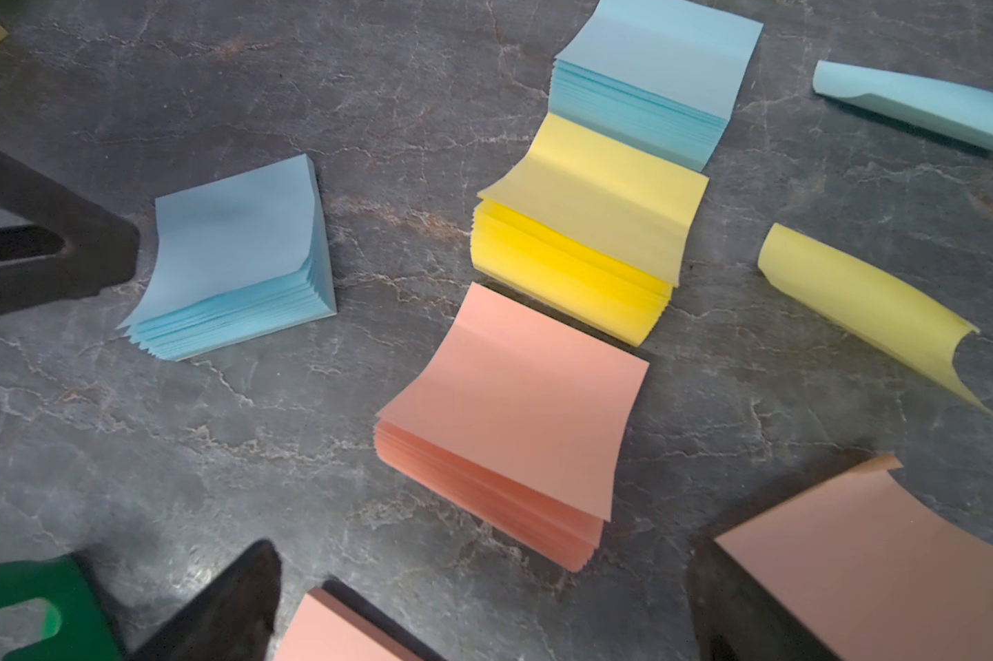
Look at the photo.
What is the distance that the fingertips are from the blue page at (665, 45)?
223 millimetres
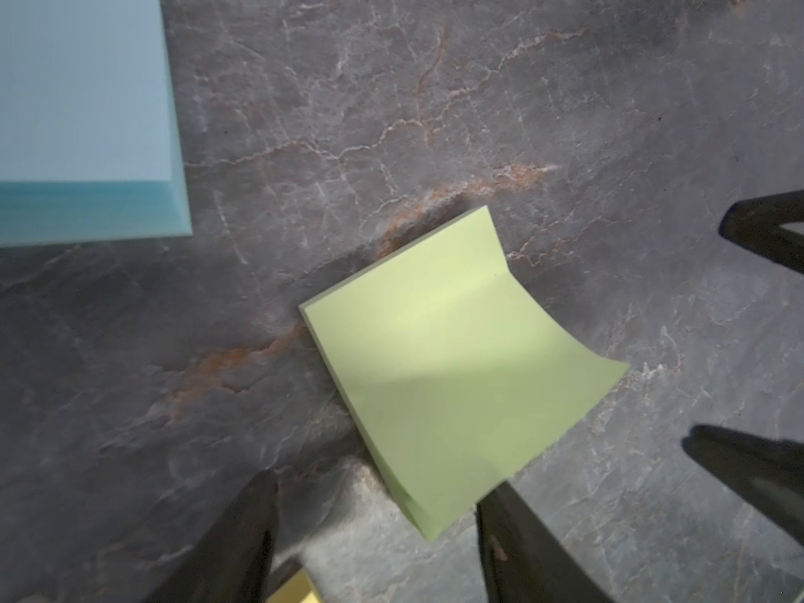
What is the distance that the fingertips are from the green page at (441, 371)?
42 millimetres
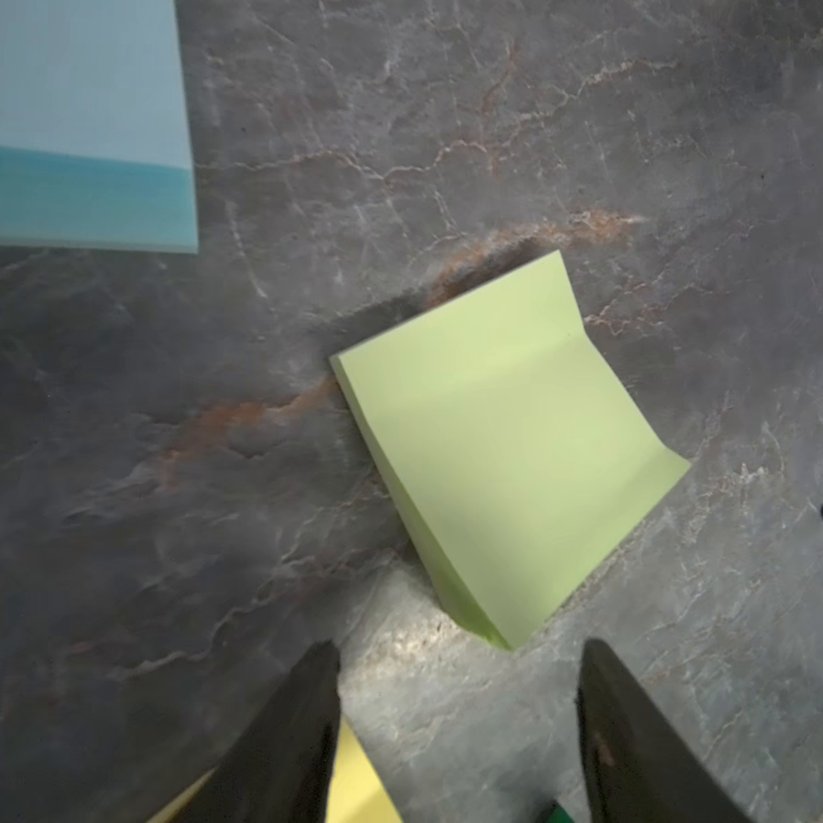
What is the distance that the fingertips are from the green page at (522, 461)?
62 millimetres
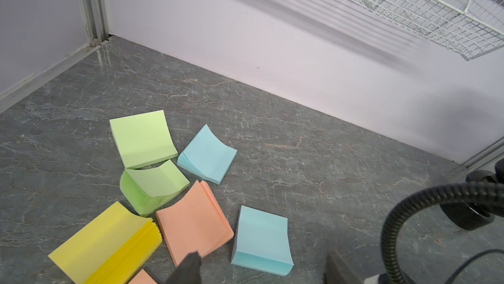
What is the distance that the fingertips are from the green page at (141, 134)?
309 millimetres
